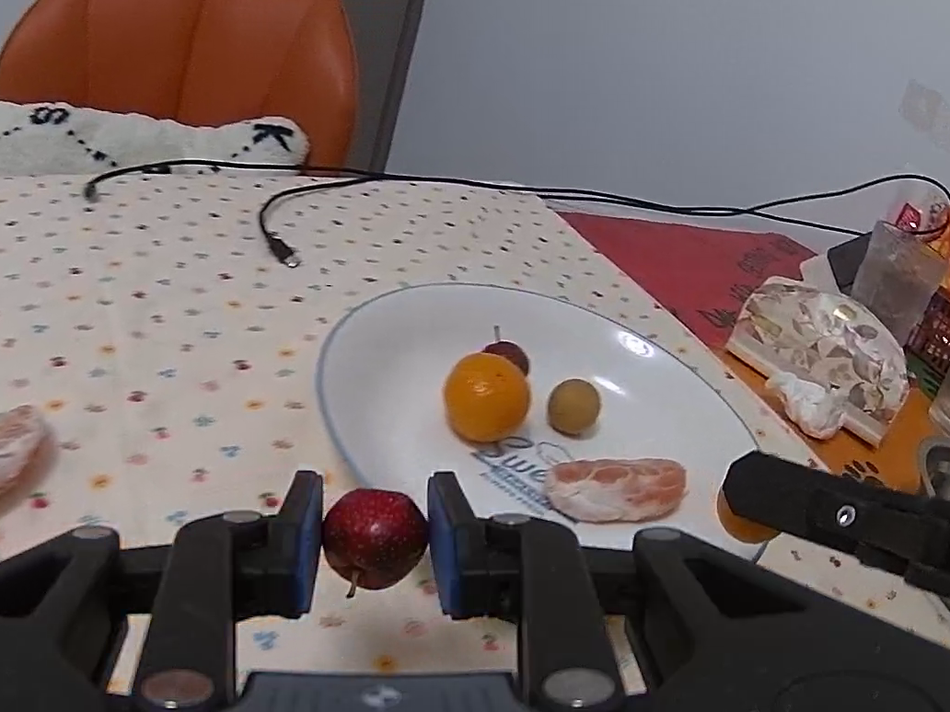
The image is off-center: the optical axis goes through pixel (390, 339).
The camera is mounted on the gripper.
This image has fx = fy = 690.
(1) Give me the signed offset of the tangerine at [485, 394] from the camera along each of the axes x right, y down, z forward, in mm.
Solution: [43, 28, 283]
